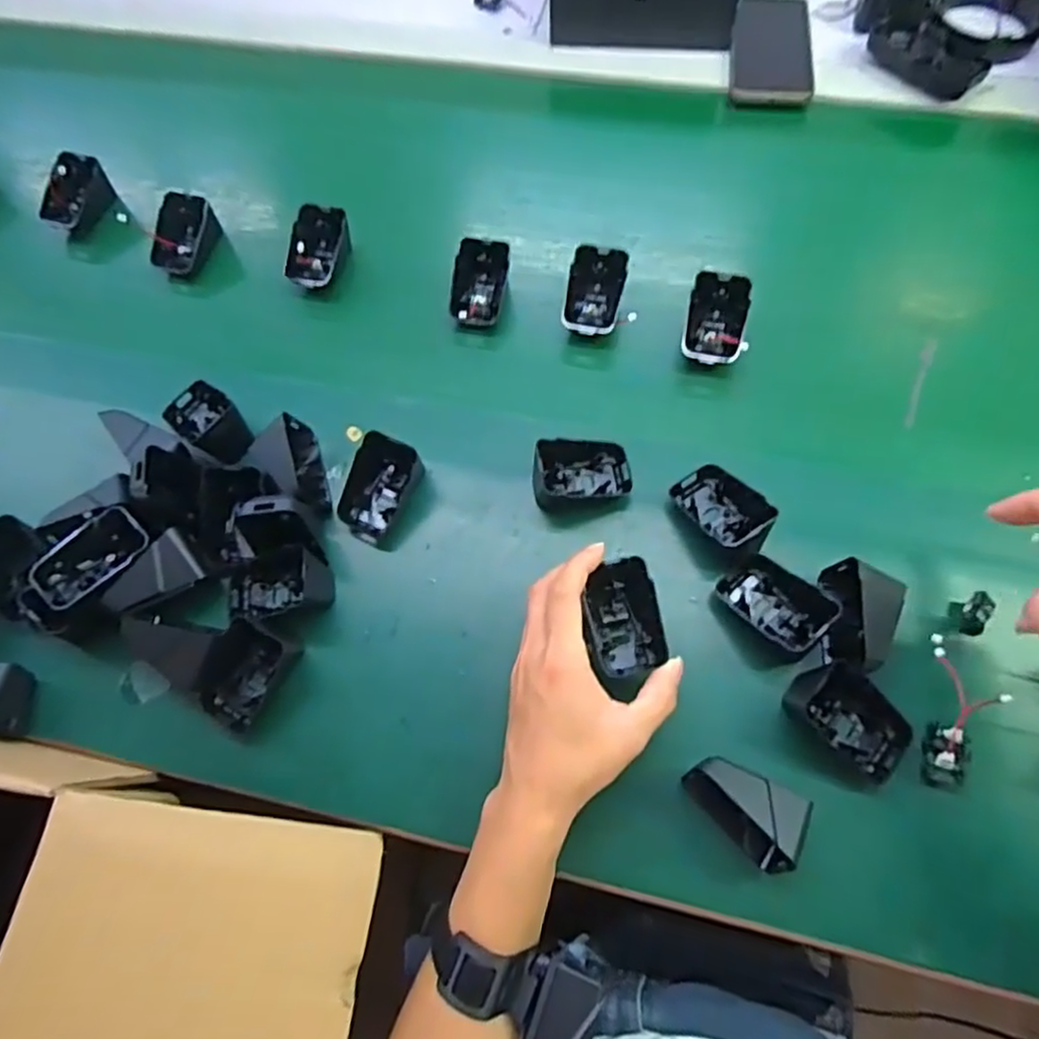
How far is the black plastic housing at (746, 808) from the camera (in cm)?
39.1
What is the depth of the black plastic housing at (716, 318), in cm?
51.7
